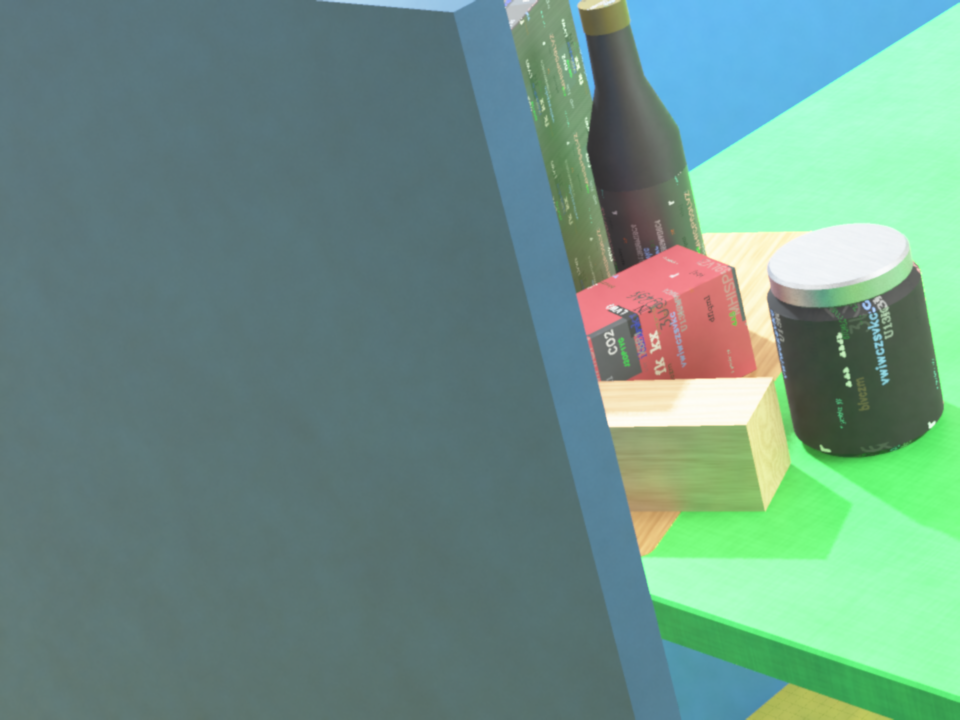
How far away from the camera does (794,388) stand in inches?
51.84

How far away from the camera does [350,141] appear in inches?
29.65

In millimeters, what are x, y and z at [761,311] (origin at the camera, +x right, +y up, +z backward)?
(185, 32, -1516)

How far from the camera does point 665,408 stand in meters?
1.30

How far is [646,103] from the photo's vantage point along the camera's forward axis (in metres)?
1.44

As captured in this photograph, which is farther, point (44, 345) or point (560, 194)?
point (560, 194)

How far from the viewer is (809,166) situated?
1.72 metres

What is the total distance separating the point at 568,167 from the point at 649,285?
134 millimetres

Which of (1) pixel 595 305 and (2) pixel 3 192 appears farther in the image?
(1) pixel 595 305

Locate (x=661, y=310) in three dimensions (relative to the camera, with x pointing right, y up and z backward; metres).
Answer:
(0.109, 0.030, -1.393)

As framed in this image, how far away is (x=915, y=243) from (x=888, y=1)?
0.91 metres

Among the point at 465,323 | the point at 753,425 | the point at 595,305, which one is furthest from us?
the point at 595,305

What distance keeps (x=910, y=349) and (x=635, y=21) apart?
0.92m

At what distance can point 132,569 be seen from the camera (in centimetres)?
103.6

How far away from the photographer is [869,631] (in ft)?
3.81

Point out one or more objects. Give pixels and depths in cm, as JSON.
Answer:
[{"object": "block", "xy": [697, 443], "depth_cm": 128.3}, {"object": "bottle", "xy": [634, 147], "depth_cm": 143.5}]

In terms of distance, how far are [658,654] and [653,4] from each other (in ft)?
4.74

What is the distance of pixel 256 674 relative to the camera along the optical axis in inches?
39.11
